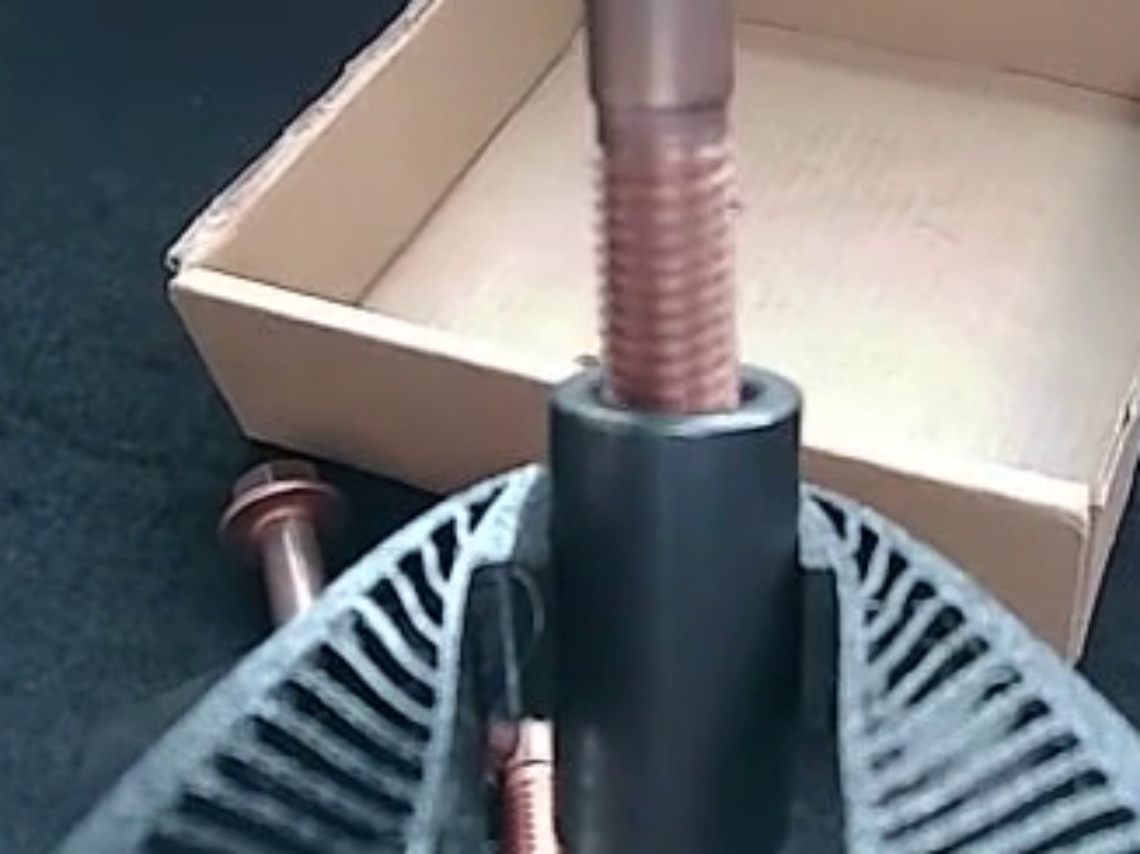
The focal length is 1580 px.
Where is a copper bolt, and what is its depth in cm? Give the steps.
Position in the image: (277, 521)
Edge pixels: (247, 560), (341, 499)
Size in pixels = sqrt((341 - 247)^2 + (560 - 499)^2) = 112 px
Real size: about 1.8 cm
Distance from the camera = focal length * real size / size in pixels = 1580 * 1.8 / 112 = 25.4 cm
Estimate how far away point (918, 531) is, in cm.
23.2
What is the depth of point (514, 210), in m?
0.336
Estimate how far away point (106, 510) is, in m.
0.289
